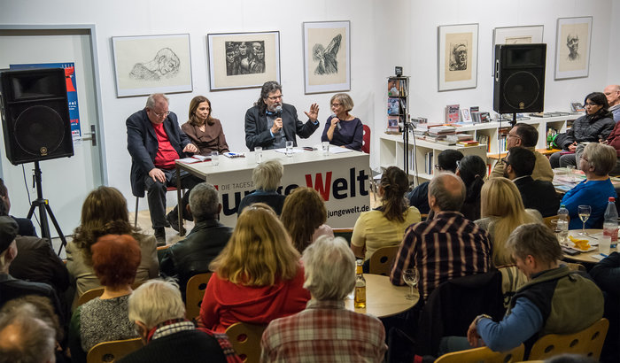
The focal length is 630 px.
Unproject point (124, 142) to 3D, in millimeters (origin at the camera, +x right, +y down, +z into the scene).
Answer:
(-2166, -450, 7367)

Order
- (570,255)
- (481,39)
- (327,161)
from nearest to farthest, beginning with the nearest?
1. (570,255)
2. (327,161)
3. (481,39)

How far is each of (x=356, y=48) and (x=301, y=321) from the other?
6.85m

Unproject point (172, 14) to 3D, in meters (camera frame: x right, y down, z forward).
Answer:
(-1.62, -1.96, 7.42)

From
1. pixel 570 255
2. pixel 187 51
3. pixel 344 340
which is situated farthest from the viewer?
pixel 187 51

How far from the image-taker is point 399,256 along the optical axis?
3.37 metres

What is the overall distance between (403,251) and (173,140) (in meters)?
3.97

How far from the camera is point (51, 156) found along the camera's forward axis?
5.59 meters

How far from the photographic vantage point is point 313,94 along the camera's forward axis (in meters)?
8.52

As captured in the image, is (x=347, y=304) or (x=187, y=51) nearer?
(x=347, y=304)

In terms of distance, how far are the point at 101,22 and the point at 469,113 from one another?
5425 millimetres

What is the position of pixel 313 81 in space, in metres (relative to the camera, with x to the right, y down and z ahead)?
(0.04, -1.34, 8.47)

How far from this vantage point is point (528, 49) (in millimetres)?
7719

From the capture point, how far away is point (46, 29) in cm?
670

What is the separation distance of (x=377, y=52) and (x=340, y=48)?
0.59 m

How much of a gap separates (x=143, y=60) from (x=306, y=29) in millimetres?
2191

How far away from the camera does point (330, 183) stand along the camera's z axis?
6.41 metres

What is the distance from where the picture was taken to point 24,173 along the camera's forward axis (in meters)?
6.59

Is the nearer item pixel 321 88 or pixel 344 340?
pixel 344 340

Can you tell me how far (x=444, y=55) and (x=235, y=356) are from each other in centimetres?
751

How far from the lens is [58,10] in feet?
22.1

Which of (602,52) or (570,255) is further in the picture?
(602,52)

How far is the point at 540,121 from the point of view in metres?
9.45
